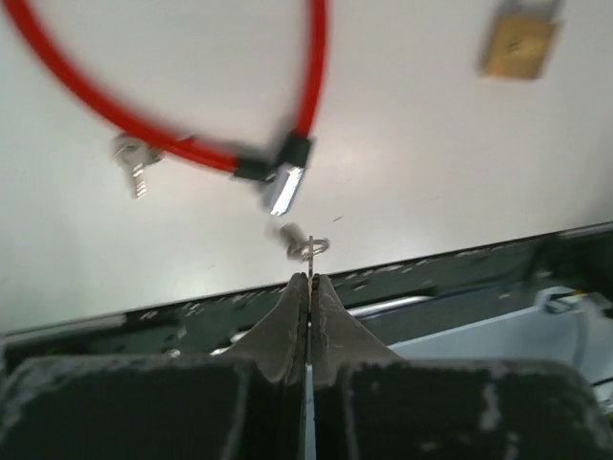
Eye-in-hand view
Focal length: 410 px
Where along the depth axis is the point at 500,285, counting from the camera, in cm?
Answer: 49.7 cm
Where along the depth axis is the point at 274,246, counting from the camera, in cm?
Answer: 35.9 cm
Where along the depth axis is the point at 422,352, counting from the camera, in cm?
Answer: 52.4 cm
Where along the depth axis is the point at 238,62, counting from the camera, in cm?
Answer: 26.8 cm
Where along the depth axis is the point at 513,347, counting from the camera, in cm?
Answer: 60.5 cm
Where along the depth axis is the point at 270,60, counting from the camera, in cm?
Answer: 27.4 cm
